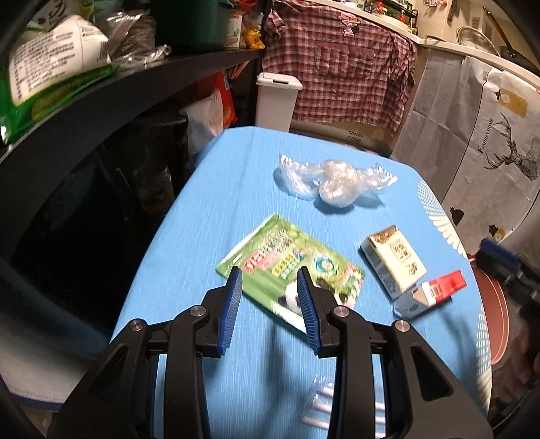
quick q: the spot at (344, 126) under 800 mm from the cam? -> No.
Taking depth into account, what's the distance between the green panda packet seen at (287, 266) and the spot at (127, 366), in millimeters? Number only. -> 153
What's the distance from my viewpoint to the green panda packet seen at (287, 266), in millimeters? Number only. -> 182
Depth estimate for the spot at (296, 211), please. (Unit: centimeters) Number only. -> 25.1
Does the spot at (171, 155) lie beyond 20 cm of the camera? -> Yes.
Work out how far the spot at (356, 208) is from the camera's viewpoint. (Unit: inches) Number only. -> 10.8
